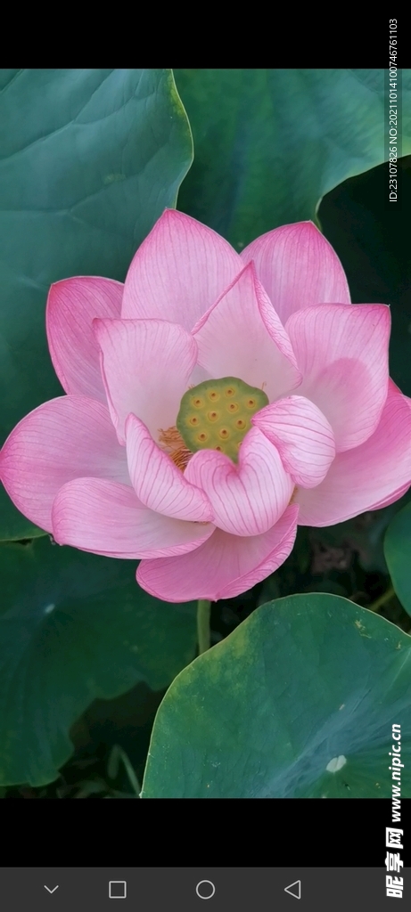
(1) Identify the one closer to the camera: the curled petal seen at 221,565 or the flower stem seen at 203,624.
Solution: That would be the curled petal.
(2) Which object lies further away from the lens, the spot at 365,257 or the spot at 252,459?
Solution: It would be the spot at 365,257.
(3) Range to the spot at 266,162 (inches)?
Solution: I'd estimate 21.7 in.
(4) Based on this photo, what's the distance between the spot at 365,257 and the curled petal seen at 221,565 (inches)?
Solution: The distance is about 8.2 in.
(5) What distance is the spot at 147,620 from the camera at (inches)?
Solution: Approximately 23.3 in.
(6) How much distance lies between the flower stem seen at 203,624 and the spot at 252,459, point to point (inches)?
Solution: approx 7.1 in
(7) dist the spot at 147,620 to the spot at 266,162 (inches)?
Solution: Best guess: 10.5 in.
